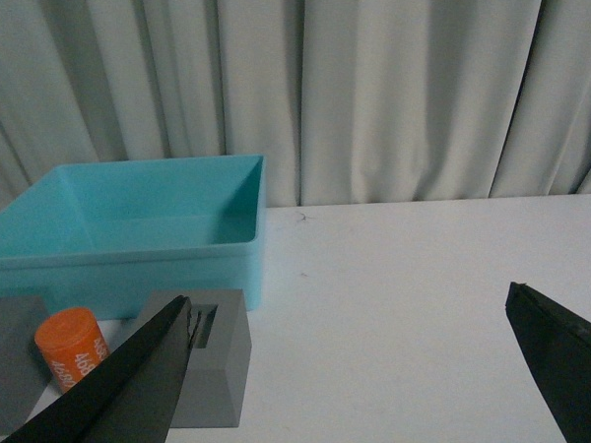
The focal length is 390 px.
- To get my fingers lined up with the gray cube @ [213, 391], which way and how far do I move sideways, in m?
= 0.079 left
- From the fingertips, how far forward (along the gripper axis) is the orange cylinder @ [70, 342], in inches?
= 5.9
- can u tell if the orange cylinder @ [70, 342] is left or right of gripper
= left
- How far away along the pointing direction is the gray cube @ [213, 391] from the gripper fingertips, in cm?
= 12.0
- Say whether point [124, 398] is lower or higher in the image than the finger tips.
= lower
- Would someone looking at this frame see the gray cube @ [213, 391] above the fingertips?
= no
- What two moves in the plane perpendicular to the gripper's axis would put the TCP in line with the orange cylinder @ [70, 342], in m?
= 0.202 left / 0.187 down
